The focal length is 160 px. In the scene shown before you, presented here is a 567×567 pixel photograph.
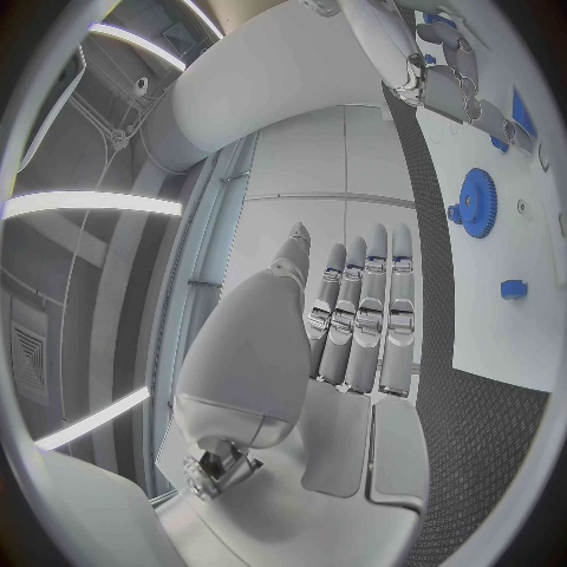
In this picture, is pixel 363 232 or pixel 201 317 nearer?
pixel 363 232

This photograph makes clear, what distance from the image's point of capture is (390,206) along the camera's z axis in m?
0.940

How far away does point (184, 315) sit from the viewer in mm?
1768

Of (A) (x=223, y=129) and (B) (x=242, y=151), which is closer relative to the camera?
(A) (x=223, y=129)

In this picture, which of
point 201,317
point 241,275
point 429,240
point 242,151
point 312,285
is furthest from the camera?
point 242,151

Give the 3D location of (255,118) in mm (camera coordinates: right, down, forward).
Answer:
(-300, -1317, 1234)

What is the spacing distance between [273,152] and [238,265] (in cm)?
93.8

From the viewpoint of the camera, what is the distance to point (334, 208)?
1.067m

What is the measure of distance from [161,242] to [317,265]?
183.3cm

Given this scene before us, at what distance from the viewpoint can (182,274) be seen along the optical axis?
1729 millimetres

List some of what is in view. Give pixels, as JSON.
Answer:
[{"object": "blue gear", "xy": [476, 196]}, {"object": "white task board", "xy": [501, 253]}]

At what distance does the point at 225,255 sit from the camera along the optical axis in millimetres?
1789

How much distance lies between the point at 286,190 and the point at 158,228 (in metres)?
1.581

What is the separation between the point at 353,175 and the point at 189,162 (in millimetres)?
1946

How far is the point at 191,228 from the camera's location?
70.10 inches

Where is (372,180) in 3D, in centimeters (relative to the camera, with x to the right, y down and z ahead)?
(64.5, -63.9, 100.4)

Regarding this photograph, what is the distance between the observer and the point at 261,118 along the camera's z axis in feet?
4.067

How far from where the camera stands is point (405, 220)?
88.9cm
